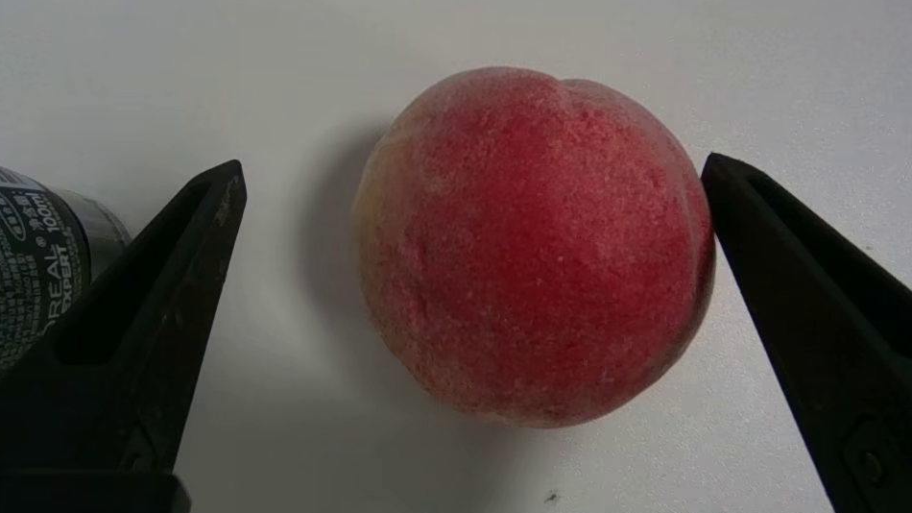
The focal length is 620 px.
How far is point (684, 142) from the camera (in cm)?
17.7
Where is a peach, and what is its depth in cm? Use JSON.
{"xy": [533, 235], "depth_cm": 10.4}
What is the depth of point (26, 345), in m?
0.124
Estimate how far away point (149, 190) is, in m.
0.179
